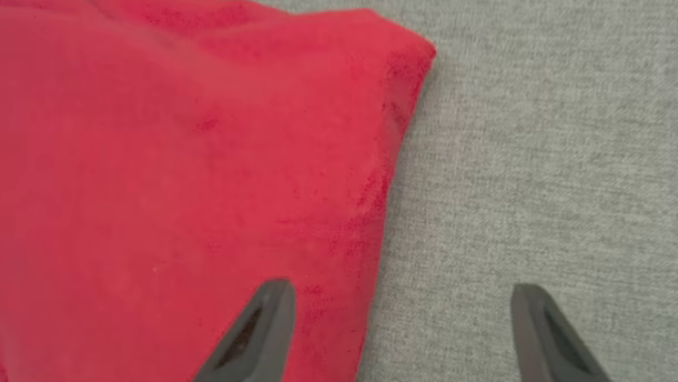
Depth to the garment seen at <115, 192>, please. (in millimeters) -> 179mm
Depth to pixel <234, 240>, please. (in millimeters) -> 161mm
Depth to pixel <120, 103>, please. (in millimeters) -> 185mm
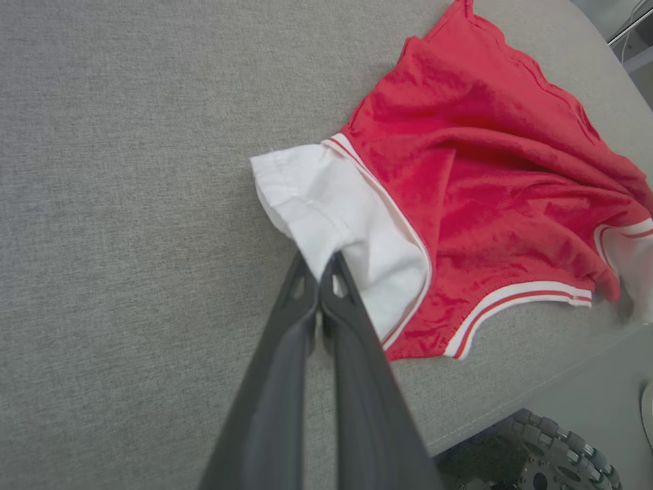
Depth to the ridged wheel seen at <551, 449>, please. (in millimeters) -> 445mm
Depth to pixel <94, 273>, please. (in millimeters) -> 153mm
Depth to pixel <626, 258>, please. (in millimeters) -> 296mm
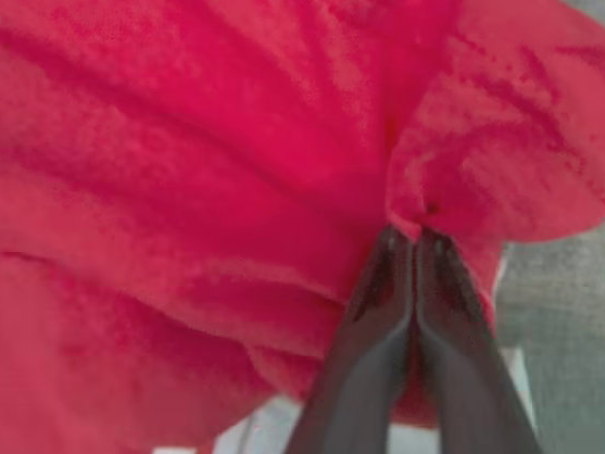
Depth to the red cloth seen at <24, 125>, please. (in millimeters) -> 119mm
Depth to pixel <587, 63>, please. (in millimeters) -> 79mm
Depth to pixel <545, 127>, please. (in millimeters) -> 82mm
